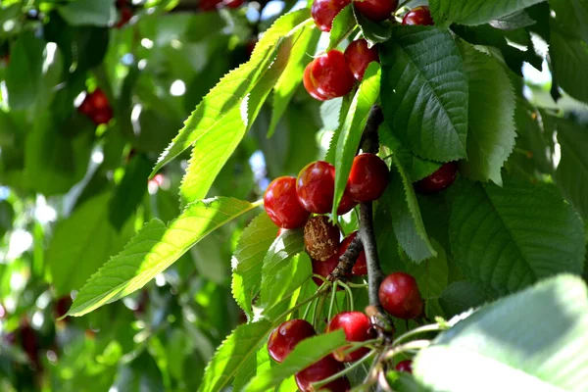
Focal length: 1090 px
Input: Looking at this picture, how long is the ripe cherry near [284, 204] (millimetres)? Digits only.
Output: 23
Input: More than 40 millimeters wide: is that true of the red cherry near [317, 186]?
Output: No
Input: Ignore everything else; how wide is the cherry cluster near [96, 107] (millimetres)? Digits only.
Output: 31
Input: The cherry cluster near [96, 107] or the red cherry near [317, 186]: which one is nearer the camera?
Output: red cherry
